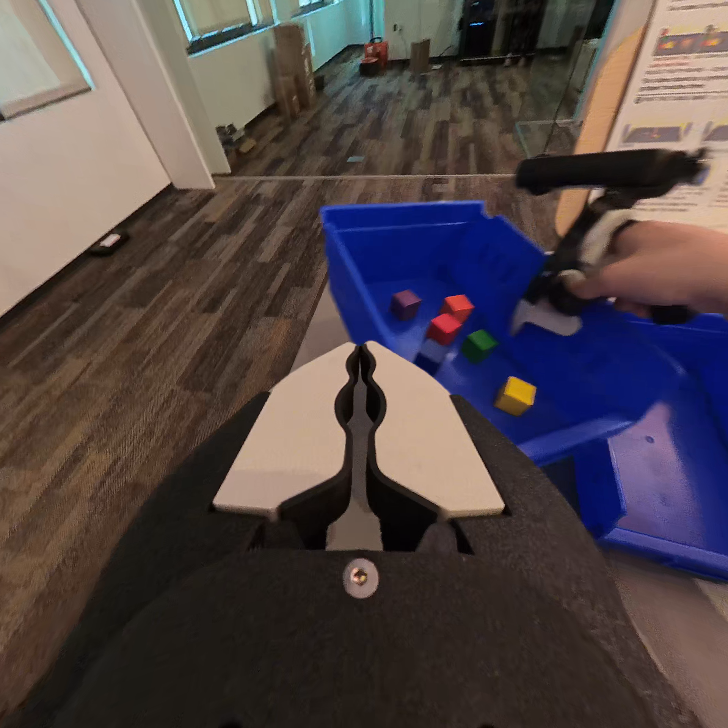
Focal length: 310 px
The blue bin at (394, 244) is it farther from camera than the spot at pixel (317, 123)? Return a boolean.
false

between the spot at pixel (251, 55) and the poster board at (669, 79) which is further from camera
spot at pixel (251, 55)

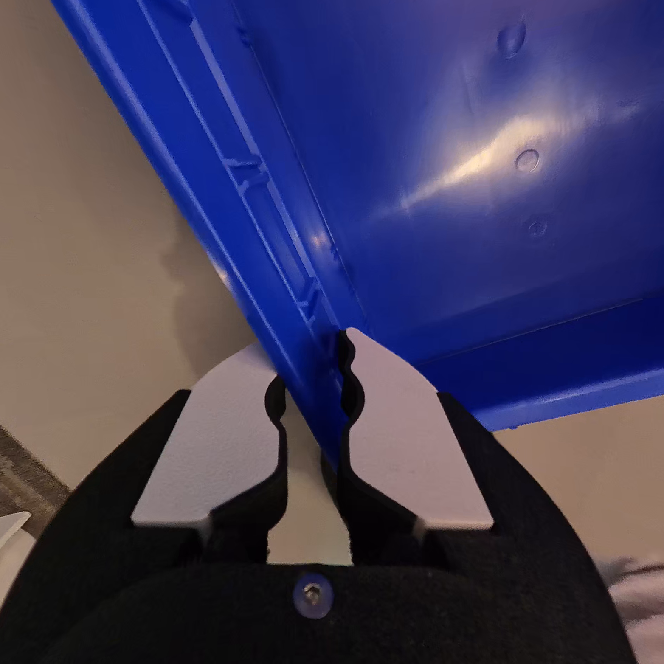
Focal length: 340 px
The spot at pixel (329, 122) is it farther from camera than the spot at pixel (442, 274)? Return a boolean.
false

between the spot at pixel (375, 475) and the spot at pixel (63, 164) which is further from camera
spot at pixel (63, 164)

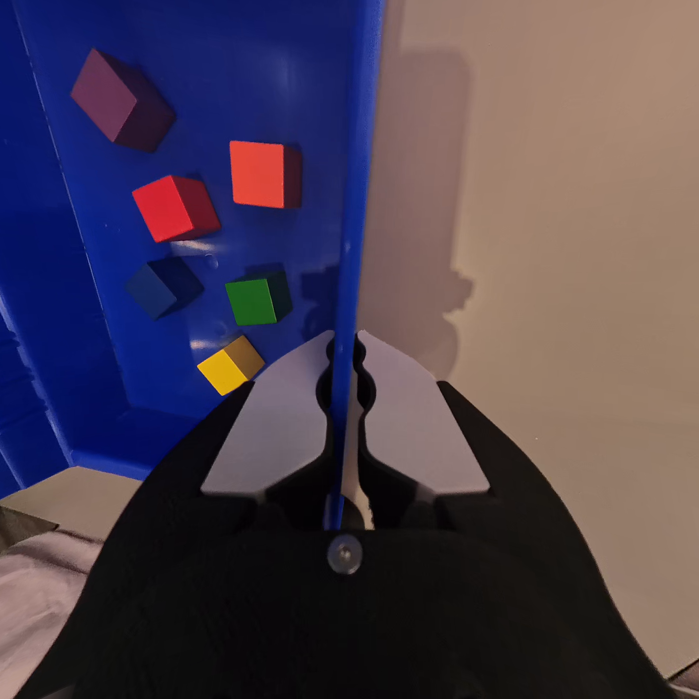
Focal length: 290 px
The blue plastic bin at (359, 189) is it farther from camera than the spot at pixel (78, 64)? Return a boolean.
false

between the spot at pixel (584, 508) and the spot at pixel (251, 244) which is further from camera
spot at pixel (584, 508)

